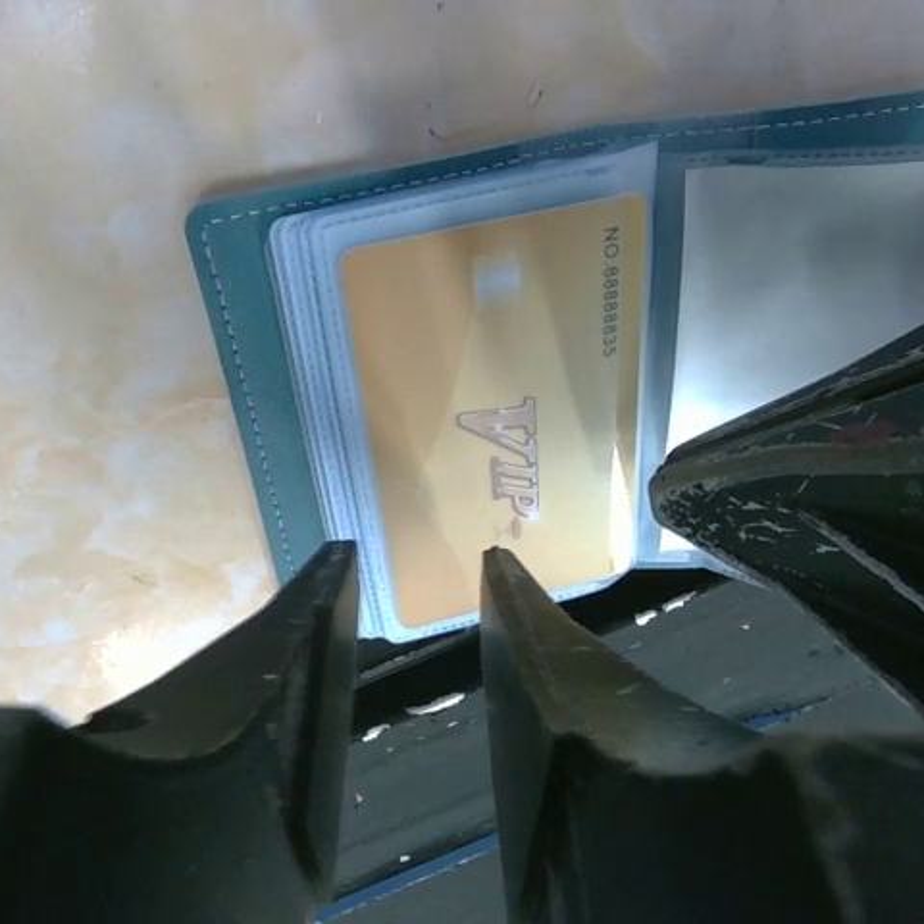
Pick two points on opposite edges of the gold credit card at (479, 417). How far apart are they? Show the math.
Real size ≈ 5.3 cm
Edges: (371, 436), (636, 391)
Size in the image = √((636 − 371)² + (436 − 391)²) = 269 px
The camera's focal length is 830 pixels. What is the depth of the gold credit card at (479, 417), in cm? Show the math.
Distance from the camera = focal length × real size ÷ size in the image = 830 × 5.3 ÷ 269 = 16.4 cm
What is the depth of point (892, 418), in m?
0.101
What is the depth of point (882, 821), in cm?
3.0
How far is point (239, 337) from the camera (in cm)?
15.0
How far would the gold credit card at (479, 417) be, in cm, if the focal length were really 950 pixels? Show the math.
Distance from the camera = focal length × real size ÷ size in the image = 950 × 5.3 ÷ 269 = 18.7 cm
